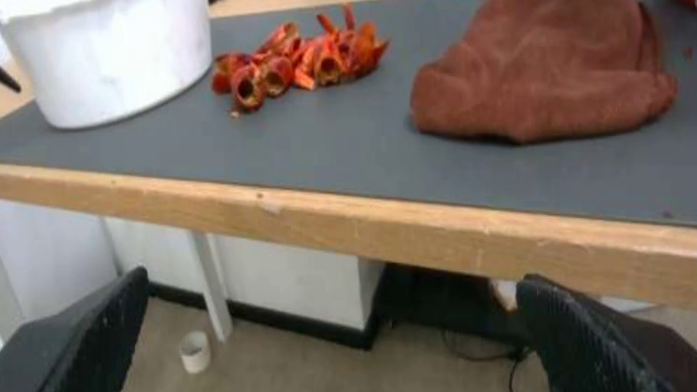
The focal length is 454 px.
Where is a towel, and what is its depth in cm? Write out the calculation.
Location: (544, 66)
Endpoints: (417, 76), (661, 48)
Span in pixels = √((661 - 417)² + (76 - 48)²) = 246 px
Actual span ≈ 16.6 cm
Depth = focal length · actual span / span in pixels = 454 · 16.6 / 246 = 30.6 cm
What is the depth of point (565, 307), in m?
0.100
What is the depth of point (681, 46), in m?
0.313
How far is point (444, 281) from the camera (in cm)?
133.0
